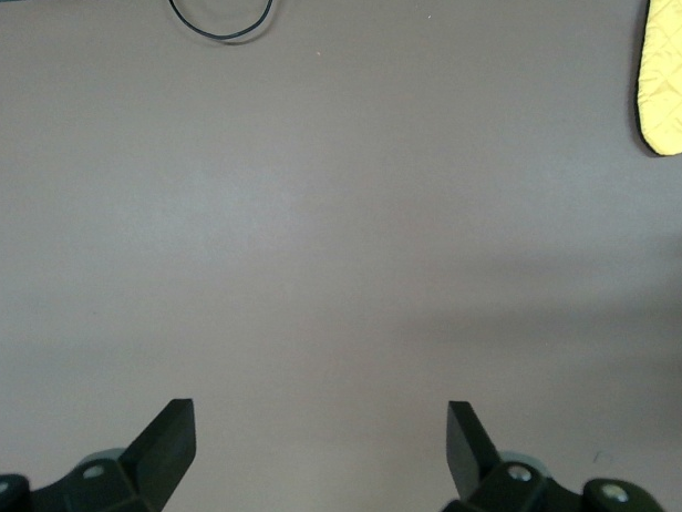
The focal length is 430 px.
Which is at a greater distance from the camera, point [477, 499] or point [400, 140]? -> point [400, 140]
How much distance separates the camera from point [352, 468] (centimeters)? -> 61.4 centimeters
What distance is point [426, 364] from the camera at (centimeters)? -> 59.9 centimeters
What's the camera depth reading for point [407, 466] (centimeters)? -> 60.9 centimeters
Where along the depth axis is point [333, 362], counting from the camera (centimeters)? -> 60.7 centimeters
So how far away from us is point [362, 265] in this picture (centimeters)? -> 59.7 centimeters
